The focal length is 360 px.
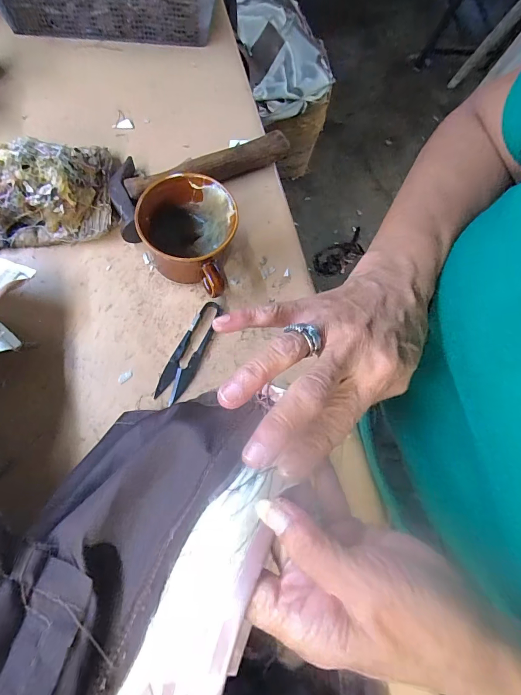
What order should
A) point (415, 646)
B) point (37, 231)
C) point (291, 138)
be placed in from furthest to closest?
point (291, 138) → point (37, 231) → point (415, 646)

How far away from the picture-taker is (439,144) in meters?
0.290

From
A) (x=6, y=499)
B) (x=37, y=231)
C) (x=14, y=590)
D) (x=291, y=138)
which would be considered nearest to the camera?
(x=14, y=590)

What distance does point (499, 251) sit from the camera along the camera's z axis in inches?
8.88

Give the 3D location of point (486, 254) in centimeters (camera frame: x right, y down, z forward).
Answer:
(13.2, -5.9, 22.9)

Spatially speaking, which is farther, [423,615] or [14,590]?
[14,590]

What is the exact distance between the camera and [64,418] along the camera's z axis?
29.5cm

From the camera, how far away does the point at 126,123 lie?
1.231 feet

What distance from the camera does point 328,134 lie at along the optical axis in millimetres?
1403

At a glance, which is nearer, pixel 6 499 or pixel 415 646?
pixel 415 646

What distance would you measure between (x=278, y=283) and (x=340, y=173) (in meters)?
1.225

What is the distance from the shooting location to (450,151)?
28.1cm

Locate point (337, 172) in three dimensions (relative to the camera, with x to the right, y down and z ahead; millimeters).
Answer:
(290, -692, 1368)

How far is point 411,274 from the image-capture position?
23.5 centimetres

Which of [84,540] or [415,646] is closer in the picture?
[415,646]

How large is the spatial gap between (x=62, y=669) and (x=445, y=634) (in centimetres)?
16.7

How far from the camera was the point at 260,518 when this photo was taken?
18.7 centimetres

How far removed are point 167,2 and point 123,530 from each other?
1.775ft

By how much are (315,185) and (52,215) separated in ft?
3.952

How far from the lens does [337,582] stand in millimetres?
163

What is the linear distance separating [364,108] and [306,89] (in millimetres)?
702

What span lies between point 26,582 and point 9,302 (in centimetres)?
22.9

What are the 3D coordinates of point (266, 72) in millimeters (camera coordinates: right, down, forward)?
(15, -826, 982)
